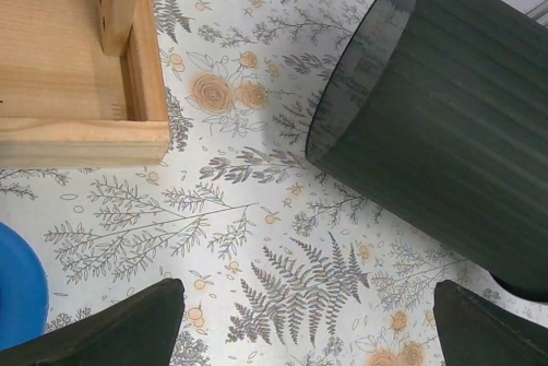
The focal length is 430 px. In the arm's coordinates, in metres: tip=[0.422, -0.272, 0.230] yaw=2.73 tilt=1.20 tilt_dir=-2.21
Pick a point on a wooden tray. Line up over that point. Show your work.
Wooden tray: at (50, 102)
Spot straight below the gripper: (169, 321)
Gap right in the image ≈ -0.103 m
Gap up in the image ≈ 0.158 m
Image right, in the arm's axes = (cos(yaw), sin(yaw)) = (cos(2.73), sin(2.73)) = (-0.916, 0.400)
Image up, in the arm's axes = (-sin(yaw), cos(yaw)) = (-0.400, -0.916)
Move = gap right * image right + gap up * image up = -0.103 * (-0.916, 0.400) + 0.158 * (-0.400, -0.916) = (0.031, -0.186) m
Goal = tip + move = (0.422, -0.272) + (0.031, -0.186) = (0.453, -0.458) m
Length of the move = sqrt(0.031^2 + (-0.186)^2) = 0.189 m
Lined up to begin with (within 0.02 m)? 0.189 >= 0.02, so no
